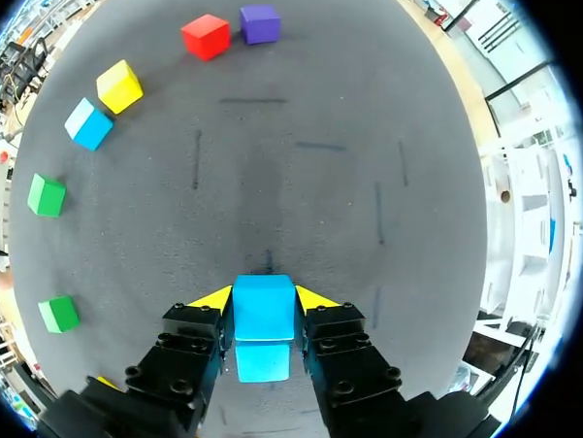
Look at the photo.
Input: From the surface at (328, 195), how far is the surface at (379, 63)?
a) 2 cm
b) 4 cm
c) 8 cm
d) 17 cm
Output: d
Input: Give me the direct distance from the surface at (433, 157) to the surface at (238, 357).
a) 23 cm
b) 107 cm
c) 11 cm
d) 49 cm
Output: a
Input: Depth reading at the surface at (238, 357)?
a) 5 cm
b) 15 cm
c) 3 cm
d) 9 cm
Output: d
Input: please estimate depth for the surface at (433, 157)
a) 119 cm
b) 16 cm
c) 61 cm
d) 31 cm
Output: b
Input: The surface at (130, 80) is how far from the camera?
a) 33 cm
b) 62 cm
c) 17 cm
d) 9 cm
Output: d
